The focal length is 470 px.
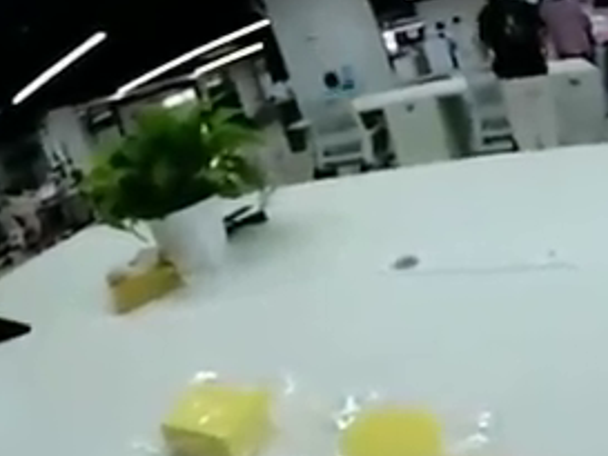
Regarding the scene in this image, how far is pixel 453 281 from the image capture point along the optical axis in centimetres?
58.1

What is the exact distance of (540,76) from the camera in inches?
99.11

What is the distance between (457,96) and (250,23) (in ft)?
9.685

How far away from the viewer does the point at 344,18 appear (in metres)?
5.336

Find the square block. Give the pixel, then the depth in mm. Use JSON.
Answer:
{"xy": [217, 421], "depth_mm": 378}

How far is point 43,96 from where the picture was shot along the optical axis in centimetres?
470.9

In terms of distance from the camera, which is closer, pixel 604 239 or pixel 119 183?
pixel 604 239

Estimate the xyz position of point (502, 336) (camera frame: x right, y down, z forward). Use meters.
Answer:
(0.205, 0.104, 0.441)

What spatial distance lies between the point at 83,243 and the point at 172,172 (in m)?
1.084

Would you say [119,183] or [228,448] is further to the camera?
[119,183]

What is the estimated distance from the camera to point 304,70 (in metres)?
5.378

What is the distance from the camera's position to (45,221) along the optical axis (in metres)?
4.921

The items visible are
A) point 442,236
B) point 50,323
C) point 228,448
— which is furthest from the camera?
point 50,323

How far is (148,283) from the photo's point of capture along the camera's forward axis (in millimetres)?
826

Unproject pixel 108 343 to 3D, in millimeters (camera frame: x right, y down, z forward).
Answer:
(-317, 186, 700)

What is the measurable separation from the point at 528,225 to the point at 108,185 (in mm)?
746

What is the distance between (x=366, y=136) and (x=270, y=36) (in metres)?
2.507

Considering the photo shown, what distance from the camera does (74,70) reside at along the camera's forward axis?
4.777m
